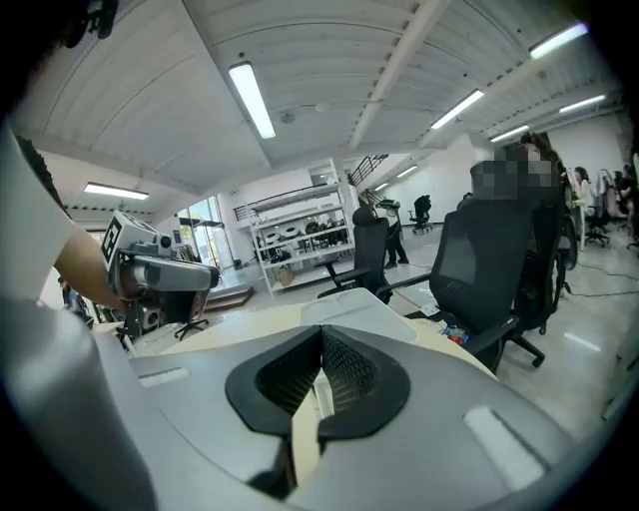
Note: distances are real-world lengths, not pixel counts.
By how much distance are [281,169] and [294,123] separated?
1.237m

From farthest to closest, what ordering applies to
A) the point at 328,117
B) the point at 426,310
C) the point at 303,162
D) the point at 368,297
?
the point at 303,162 > the point at 328,117 > the point at 426,310 > the point at 368,297

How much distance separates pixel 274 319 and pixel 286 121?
2.210m

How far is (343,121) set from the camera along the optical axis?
2208mm

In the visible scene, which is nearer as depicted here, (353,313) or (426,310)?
(353,313)

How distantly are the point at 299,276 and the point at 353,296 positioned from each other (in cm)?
297.8

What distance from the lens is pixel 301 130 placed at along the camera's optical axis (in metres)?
2.254

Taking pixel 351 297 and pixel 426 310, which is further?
pixel 426 310

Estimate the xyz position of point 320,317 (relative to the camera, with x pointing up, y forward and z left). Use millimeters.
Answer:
(-152, 335, 1)

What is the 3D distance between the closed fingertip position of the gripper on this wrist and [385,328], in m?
0.200

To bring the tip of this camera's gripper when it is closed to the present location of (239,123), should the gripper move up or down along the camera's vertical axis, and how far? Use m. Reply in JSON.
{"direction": "up", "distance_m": 1.955}

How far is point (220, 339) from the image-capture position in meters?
0.459

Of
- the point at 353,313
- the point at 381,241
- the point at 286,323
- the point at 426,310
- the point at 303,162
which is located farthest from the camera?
the point at 303,162

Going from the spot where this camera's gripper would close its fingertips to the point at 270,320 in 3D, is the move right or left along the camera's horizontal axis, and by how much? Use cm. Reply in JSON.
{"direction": "left", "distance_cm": 19.4}

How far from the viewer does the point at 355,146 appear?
2.893 m

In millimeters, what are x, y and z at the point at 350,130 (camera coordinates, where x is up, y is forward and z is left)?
(2505, 2532, -603)

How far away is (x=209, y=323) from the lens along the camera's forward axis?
2.215 m

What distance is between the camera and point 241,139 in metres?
1.989

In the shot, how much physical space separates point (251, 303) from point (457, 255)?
3228 mm

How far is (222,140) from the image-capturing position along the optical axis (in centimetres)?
182.2

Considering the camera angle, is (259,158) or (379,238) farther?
(259,158)

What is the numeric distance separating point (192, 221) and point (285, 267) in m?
4.237

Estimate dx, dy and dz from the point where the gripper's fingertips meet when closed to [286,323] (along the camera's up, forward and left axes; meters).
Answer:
(-0.198, 0.387, 0.117)

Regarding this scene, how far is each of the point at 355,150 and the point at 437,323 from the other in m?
3.785

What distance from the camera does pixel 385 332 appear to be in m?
0.231

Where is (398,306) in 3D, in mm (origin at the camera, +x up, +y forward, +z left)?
(-652, 1635, -933)

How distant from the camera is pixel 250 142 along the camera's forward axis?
216.3 cm
